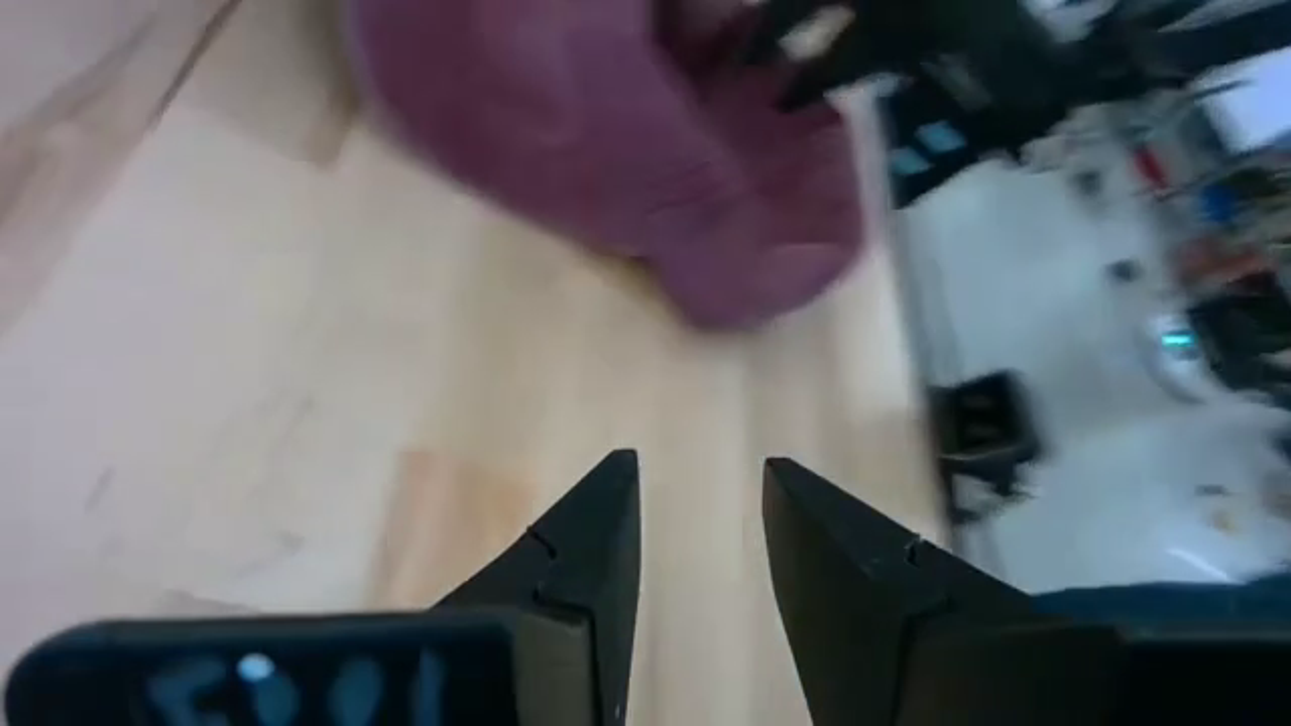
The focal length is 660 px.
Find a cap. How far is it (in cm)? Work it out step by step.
Location: (608, 142)
Edges: (432, 164), (854, 164)
Size in the image = 854 - 432 = 422 px
Physical size ≈ 19.9 cm
Distance from the camera = focal length × physical size / size in the image = 660 × 19.9 / 422 = 31.1 cm
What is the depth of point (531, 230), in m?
0.320
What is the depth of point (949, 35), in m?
0.275
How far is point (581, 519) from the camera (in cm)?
8.0
